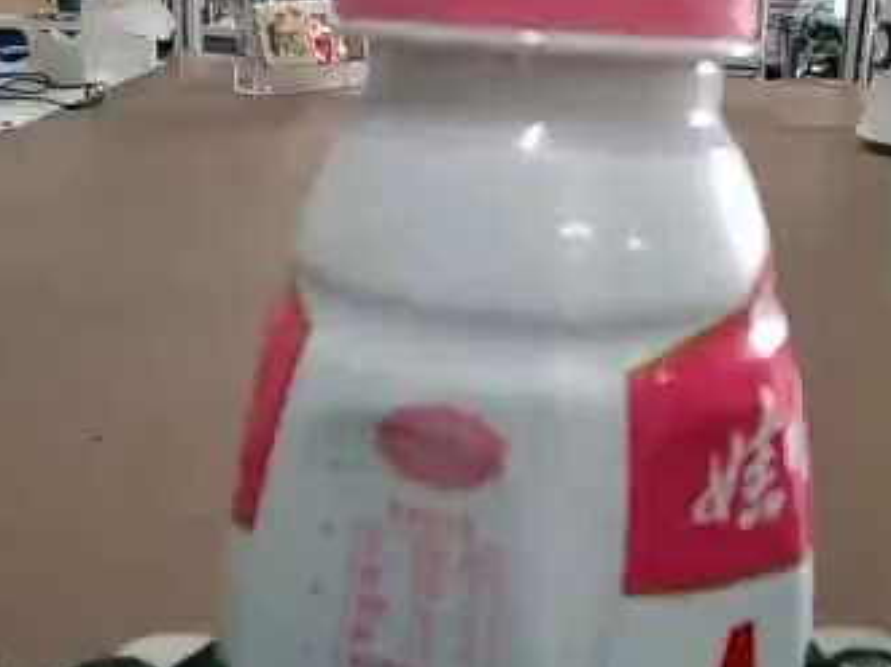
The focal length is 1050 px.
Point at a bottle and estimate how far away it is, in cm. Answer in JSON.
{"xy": [520, 450], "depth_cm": 8.3}
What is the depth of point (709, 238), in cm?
9.2
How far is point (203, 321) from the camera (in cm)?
55.7
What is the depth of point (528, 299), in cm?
8.5
